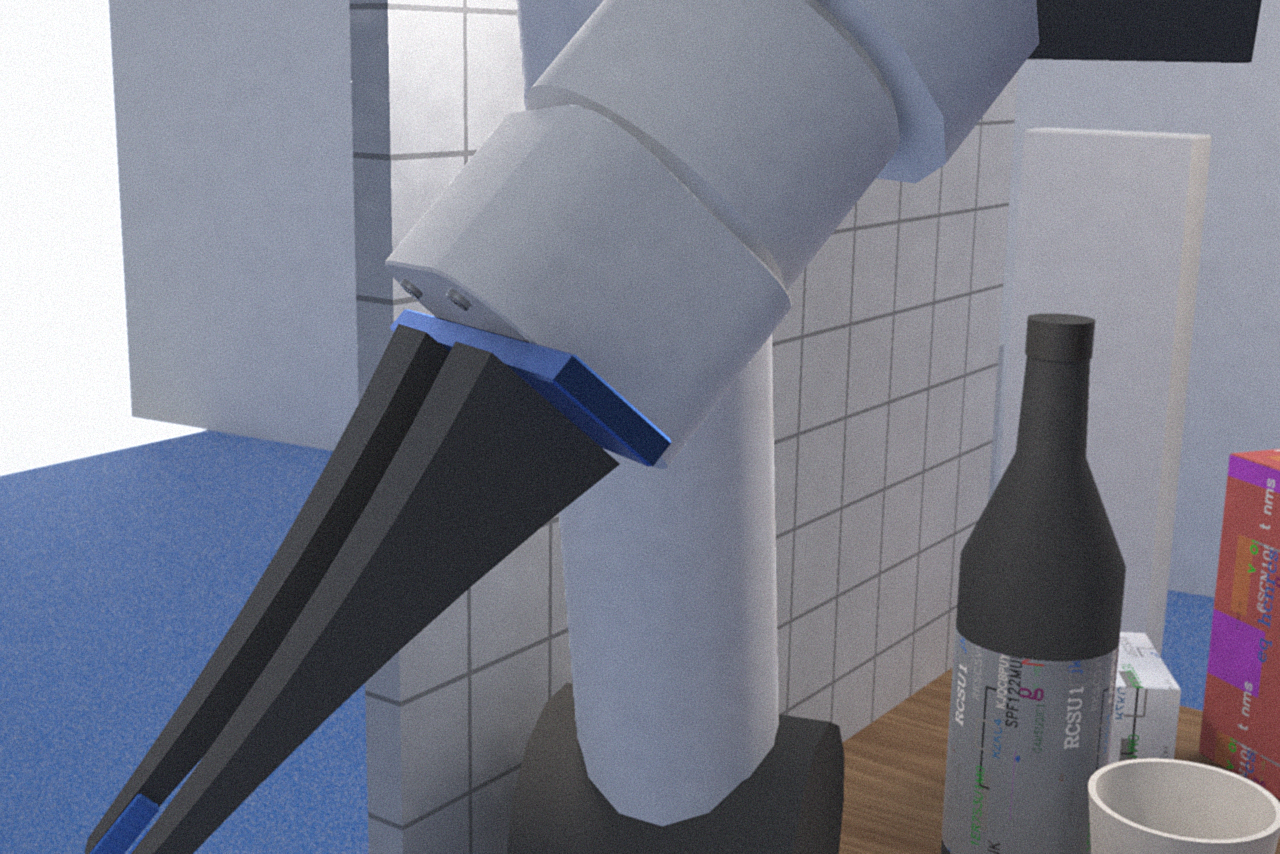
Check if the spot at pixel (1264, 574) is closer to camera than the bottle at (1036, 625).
No

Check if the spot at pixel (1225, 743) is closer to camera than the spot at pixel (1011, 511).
No

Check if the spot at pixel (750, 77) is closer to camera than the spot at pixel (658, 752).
Yes

